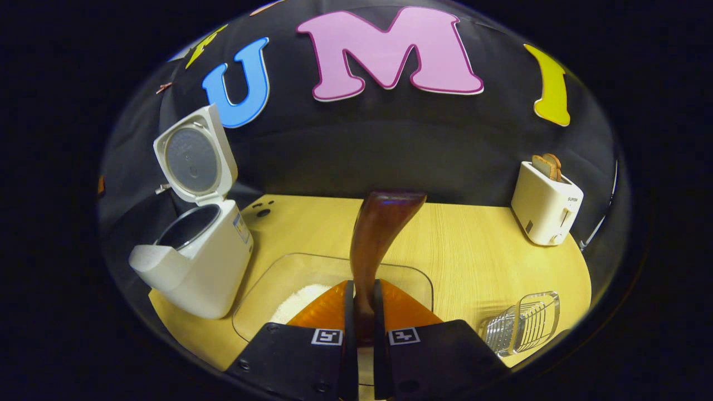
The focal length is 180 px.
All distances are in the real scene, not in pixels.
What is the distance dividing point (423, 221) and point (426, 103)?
31.4cm

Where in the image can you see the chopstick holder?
[523,323]

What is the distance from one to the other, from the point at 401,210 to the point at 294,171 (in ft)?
1.666

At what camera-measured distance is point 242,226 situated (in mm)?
319

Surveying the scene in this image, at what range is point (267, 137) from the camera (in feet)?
1.405

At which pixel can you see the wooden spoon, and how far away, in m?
(376, 234), 0.091 m

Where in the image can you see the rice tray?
[279, 278]

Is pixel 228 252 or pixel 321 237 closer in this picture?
pixel 228 252

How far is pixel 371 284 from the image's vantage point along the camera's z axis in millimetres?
111

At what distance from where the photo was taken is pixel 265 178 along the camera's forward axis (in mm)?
556

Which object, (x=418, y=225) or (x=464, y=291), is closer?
(x=464, y=291)

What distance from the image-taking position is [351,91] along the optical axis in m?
0.299

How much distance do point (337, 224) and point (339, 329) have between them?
15.55 inches

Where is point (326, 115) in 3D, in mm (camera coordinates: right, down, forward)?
(-74, -235, 357)

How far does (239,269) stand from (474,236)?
20.05 inches

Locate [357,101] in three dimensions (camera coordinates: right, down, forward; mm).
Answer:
(-2, -250, 319)

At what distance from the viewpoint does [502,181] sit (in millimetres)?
368

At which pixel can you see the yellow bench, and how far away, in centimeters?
(479, 251), 29.8 centimeters

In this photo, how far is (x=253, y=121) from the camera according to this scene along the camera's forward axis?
38.5 centimetres

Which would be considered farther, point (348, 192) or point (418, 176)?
point (348, 192)

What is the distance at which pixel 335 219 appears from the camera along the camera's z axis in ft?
1.605
